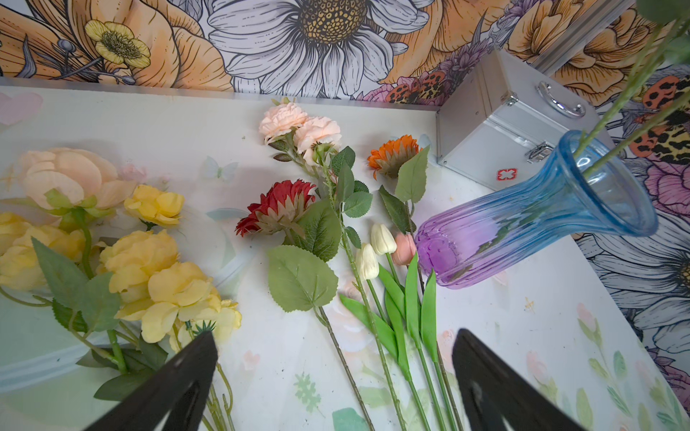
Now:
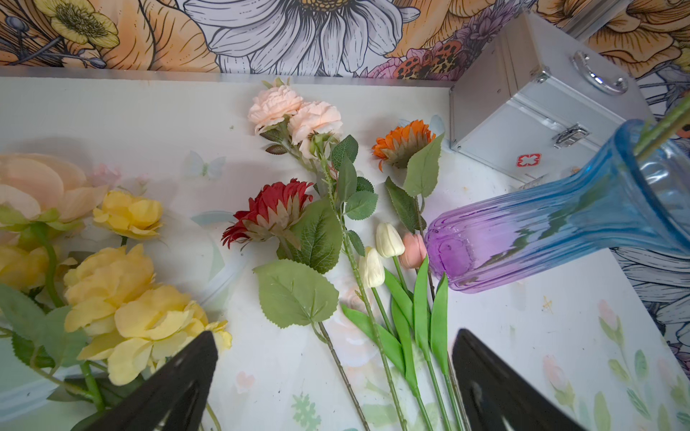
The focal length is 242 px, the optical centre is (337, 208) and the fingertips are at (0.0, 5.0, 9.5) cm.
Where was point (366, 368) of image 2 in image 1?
[362, 354]
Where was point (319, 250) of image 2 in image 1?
[321, 243]
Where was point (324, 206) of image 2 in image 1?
[325, 206]
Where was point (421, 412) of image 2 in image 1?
[413, 396]
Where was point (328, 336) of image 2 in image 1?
[327, 320]
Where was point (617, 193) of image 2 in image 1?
[563, 186]
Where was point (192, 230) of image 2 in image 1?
[207, 223]
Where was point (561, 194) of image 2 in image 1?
[525, 192]
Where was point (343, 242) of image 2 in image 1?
[341, 237]
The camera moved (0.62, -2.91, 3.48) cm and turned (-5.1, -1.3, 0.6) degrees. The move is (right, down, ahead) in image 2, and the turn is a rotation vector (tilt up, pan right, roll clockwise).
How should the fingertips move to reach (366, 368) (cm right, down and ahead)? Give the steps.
Match in image 1: (362, 354)
Lens distortion: small
Corrected for the turn = (362, 354) rotated by (5.1, 1.3, -0.6) degrees = (368, 326)
Disparity in y = 326 - 368 = -42 px
Pixels from centre = 326 - 208 = 118 px
Depth = (focal length × move down - pixels from centre × move ahead) / disparity = (242 × (-2.91) - 118 × 3.48) / (-42) = (-704.22 - 410.64) / (-42) = -1114.86 / (-42) = 26.5 cm
Right of the camera ≈ 3.2 cm
Down from the camera ≈ 16.5 cm
Offset = (right, down, depth) - fingertips = (3.2, 16.5, 26.5) - (0.0, 5.0, 9.5) = (3.2, 11.5, 17.0) cm
Between the fingers? no
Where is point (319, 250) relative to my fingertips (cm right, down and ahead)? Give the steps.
Match in image 1: (321, 243)
Lens distortion: small
Corrected for the turn = (321, 243) rotated by (5.1, 1.3, -0.6) degrees = (327, 221)
Disparity in y = 221 - 250 = -29 px
Pixels from centre = 221 - 208 = 13 px
Depth = (focal length × move down - pixels from centre × move ahead) / disparity = (242 × (-2.91) - 13 × 3.48) / (-29) = (-704.22 - 45.24) / (-29) = -749.46 / (-29) = 25.8 cm
Right of the camera ≈ -1.9 cm
Down from the camera ≈ 4.2 cm
Offset = (right, down, depth) - fingertips = (-1.9, 4.2, 25.8) - (0.0, 5.0, 9.5) = (-1.9, -0.8, 16.3) cm
Between the fingers? no
